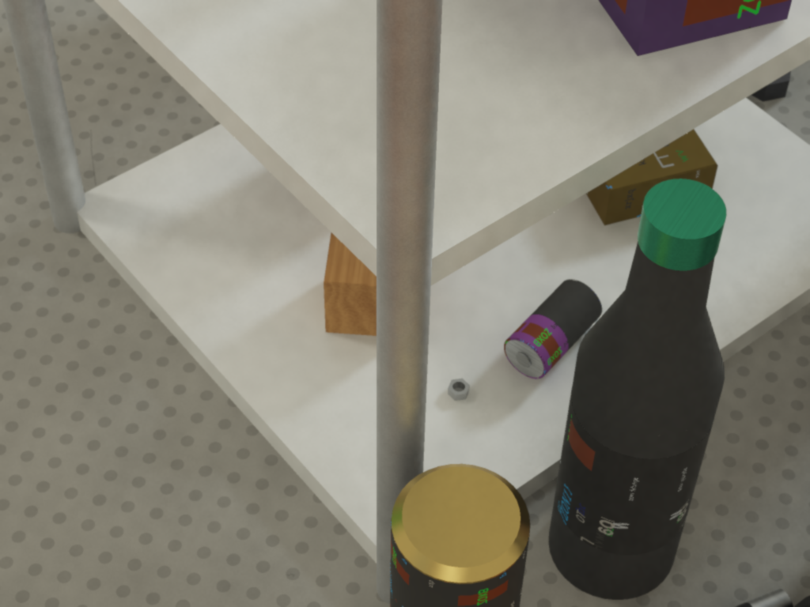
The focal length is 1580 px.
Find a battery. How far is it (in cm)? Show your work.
Pixel: (553, 329)
Endpoints: (515, 367), (592, 289)
Size in the image = √((592 - 515)² + (367 - 289)²) = 110 px
True size ≈ 5.6 cm
Distance from the camera = focal length · true size / size in the image = 1580 · 5.6 / 110 = 80.4 cm
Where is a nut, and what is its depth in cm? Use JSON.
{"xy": [458, 385], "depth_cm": 78.4}
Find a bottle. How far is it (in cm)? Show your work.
Pixel: (642, 405)
Endpoints: (573, 377), (718, 401)
Size in the image = √((718 - 573)² + (401 - 377)²) = 147 px
True size ≈ 5.8 cm
Distance from the camera = focal length · true size / size in the image = 1580 · 5.8 / 147 = 62.3 cm
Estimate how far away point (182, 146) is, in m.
0.892
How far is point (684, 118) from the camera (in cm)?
62.2
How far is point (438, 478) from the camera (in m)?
0.608
